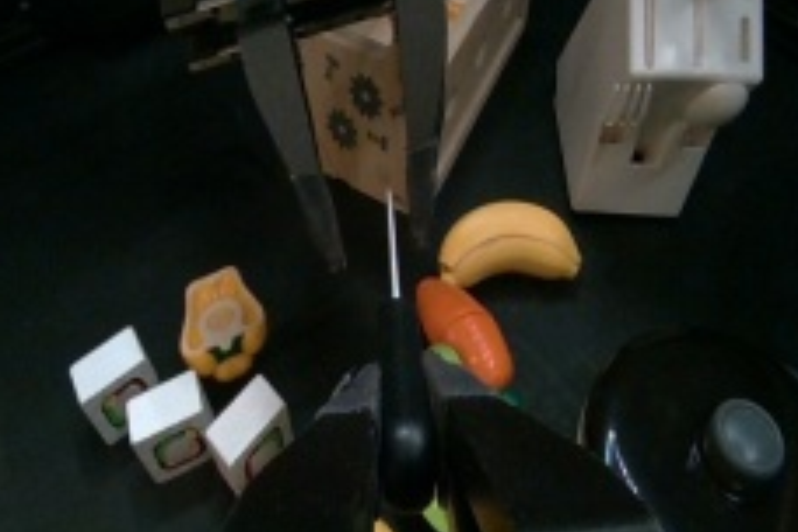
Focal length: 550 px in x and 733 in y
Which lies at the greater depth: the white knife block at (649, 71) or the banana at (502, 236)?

The banana.

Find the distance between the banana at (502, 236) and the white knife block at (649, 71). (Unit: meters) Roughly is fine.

Approx. 0.10 m.

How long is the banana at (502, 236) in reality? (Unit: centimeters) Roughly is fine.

Approx. 8 cm.

